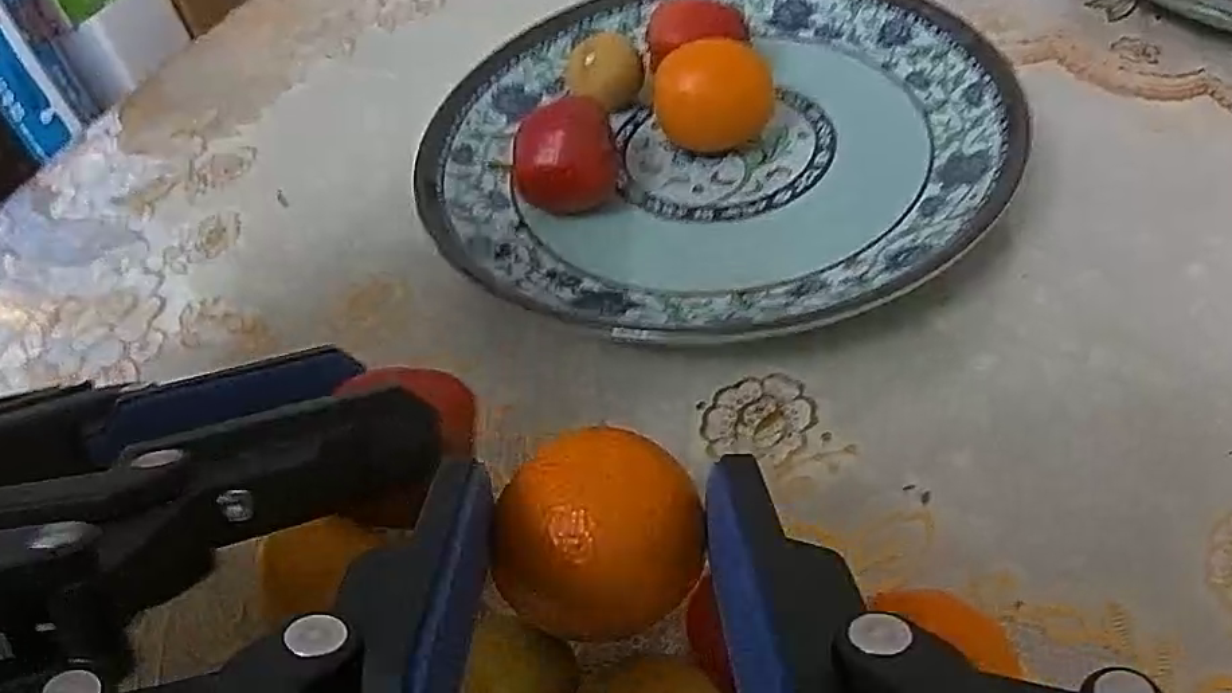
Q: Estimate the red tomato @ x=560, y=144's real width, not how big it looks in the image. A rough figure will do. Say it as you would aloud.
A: One inch
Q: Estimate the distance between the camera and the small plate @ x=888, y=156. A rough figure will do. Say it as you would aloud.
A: Nine inches
